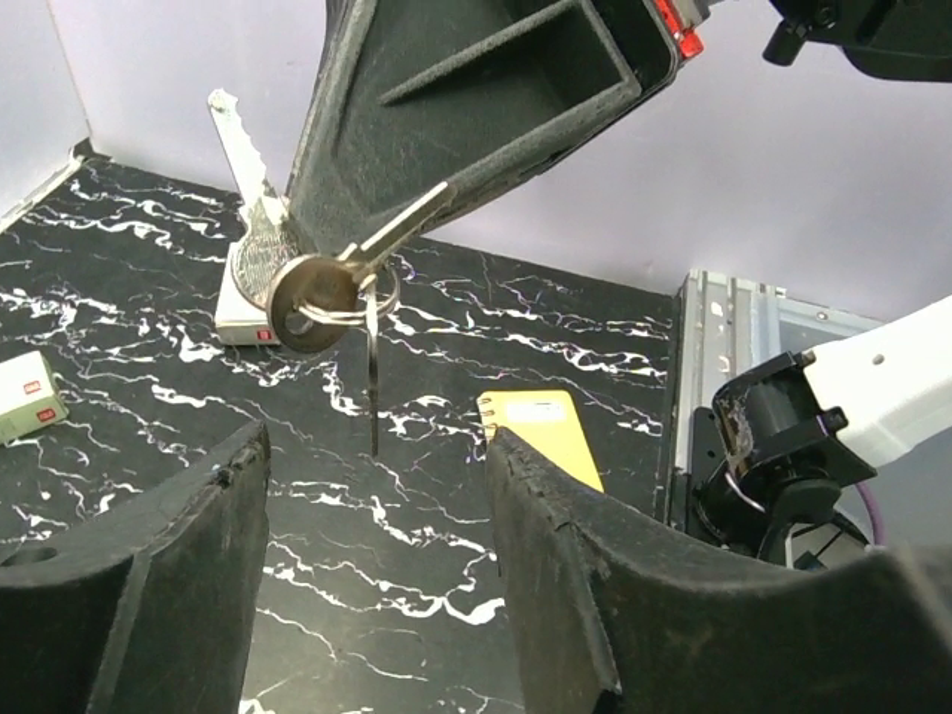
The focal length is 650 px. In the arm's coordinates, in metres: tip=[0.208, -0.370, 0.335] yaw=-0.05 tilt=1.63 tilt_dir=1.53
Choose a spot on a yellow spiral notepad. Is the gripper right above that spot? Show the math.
Yellow spiral notepad: at (537, 415)
Where the gripper would land: (378, 439)
Offset right in the picture ≈ 0.138 m
Offset up in the picture ≈ 0.249 m
Picture right, in the arm's axes = (cos(yaw), sin(yaw)) = (cos(-0.05), sin(-0.05)) = (0.999, -0.050)
Picture up, in the arm's axes = (-sin(yaw), cos(yaw)) = (0.050, 0.999)
Move = offset right × picture right + offset up × picture up = 0.138 × (0.999, -0.050) + 0.249 × (0.050, 0.999) = (0.150, 0.242) m
New position = tip + move = (0.208, -0.370) + (0.150, 0.242) = (0.358, -0.128) m
Distance to move = √(0.150² + 0.242²) = 0.285 m
Lined up (within 0.02 m)? 0.285 ≥ 0.02, so no
